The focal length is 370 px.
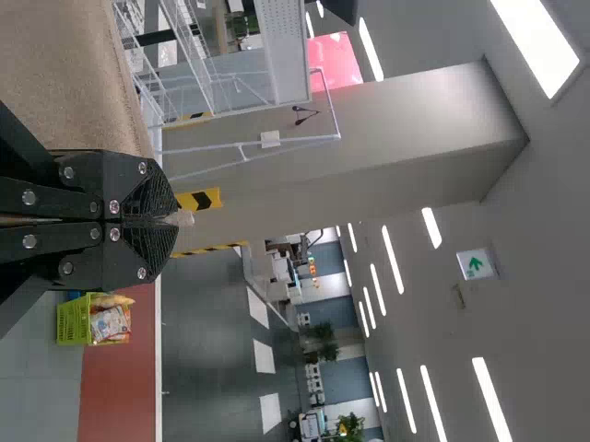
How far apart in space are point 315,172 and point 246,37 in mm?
9505

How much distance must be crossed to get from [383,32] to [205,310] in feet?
13.303

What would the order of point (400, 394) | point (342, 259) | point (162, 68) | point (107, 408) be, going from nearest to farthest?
1. point (107, 408)
2. point (162, 68)
3. point (400, 394)
4. point (342, 259)

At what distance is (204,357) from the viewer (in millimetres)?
3738

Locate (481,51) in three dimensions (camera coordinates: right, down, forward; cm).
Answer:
(124.7, -115.2, 246.0)

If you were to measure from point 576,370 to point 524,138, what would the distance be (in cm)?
141.4

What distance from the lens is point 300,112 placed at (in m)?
2.410

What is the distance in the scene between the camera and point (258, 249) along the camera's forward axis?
7.125m

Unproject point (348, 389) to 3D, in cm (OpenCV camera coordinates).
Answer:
(150.3, 527.5, 1115.6)

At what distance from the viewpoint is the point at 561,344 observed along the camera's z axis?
7.246ft

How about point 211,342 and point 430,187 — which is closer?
point 430,187

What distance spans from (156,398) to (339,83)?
262.5 centimetres

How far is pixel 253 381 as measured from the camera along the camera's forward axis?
222.03 inches

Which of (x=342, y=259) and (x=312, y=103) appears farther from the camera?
(x=342, y=259)

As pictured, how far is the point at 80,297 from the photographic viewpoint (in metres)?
1.772

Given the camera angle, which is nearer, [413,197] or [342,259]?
[413,197]

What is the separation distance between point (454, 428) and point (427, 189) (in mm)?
3895

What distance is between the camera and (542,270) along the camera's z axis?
2.251 meters

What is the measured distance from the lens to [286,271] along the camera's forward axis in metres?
9.003

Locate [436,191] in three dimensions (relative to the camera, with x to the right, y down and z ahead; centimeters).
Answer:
(98.9, -19.4, 261.3)

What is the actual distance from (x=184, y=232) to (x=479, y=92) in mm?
2174

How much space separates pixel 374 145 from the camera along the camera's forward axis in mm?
2244

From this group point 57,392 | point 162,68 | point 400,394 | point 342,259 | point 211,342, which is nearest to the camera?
point 57,392
